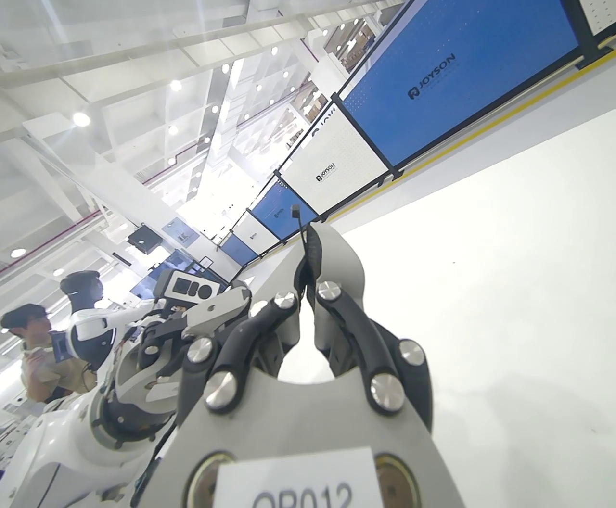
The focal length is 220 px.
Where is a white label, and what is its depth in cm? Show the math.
Location: (340, 478)
Endpoints: (217, 477), (376, 477)
Size in the image = 376 - 217 = 159 px
Actual size ≈ 3.3 cm
Distance = focal length × actual size / size in the image = 220 × 3.3 / 159 = 4.6 cm
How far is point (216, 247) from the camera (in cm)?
379.1
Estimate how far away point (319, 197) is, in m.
2.601
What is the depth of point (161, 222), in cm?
337.0
